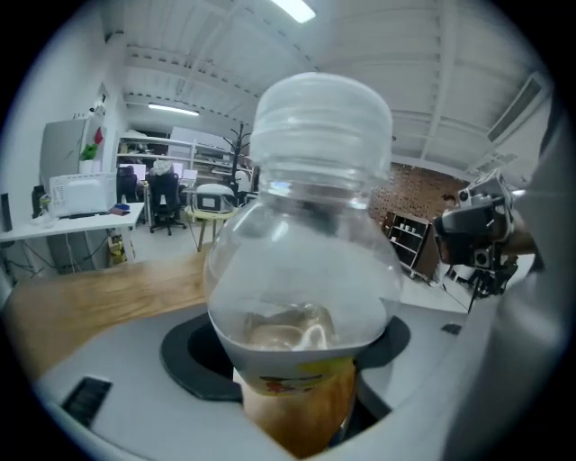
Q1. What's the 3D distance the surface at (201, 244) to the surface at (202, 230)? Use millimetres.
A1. Just about 135 millimetres.

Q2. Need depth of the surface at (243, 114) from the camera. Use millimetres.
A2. 2997 millimetres from the camera.

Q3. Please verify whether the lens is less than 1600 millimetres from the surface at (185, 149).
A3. Nope

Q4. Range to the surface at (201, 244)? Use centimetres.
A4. 117.8 centimetres, roughly.

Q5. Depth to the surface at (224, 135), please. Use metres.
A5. The depth is 3.776 metres.

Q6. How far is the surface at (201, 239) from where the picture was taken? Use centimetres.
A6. That's 116.9 centimetres.

